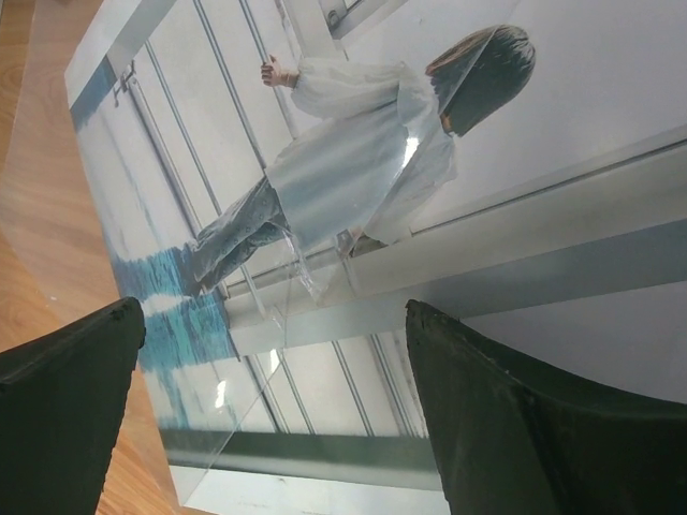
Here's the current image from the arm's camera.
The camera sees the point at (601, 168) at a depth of 11.7 centimetres.
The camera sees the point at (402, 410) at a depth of 16.5 centimetres.
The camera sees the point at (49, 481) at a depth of 8.4 centimetres.
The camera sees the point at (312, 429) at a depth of 19.5 centimetres.
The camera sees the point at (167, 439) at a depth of 27.7 centimetres.
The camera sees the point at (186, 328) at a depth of 24.6 centimetres.
